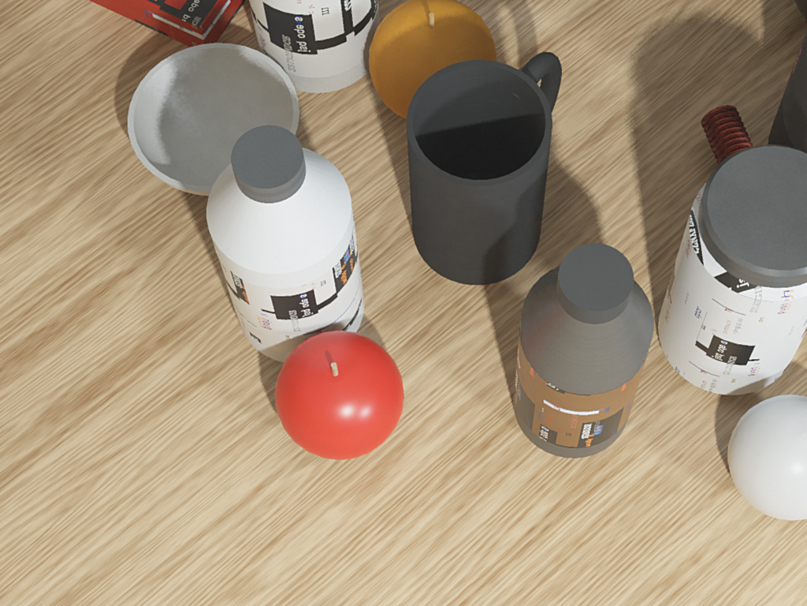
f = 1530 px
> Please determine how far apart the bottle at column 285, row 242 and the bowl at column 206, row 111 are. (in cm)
I'd say 18 centimeters.
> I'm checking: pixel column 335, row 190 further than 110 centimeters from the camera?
no
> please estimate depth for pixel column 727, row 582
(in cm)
70 centimeters, roughly.
